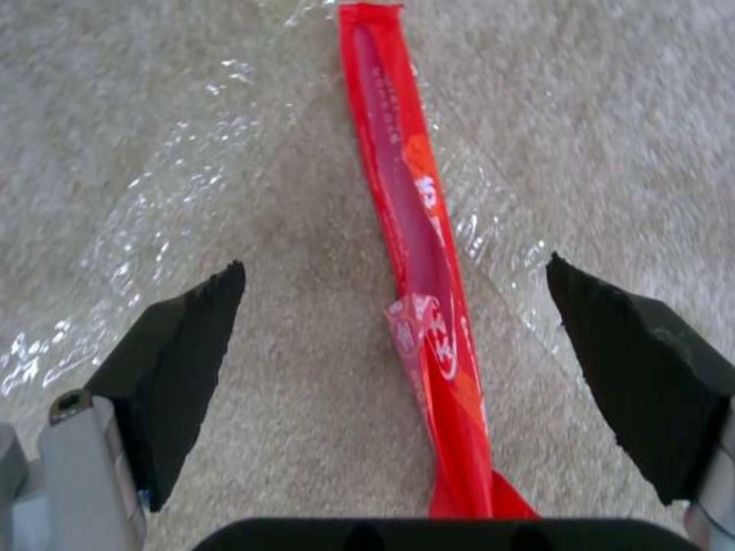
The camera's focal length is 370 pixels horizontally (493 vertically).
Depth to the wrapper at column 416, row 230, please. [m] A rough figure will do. Around 0.19 m.
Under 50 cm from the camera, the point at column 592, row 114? yes
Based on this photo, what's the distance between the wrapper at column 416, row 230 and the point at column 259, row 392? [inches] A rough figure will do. Approximately 4 in.
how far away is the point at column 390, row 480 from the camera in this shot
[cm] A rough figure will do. 21 cm, roughly.
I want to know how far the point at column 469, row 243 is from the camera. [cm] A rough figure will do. The point at column 469, row 243 sits about 22 cm away.
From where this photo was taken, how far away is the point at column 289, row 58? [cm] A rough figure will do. It's about 20 cm away.
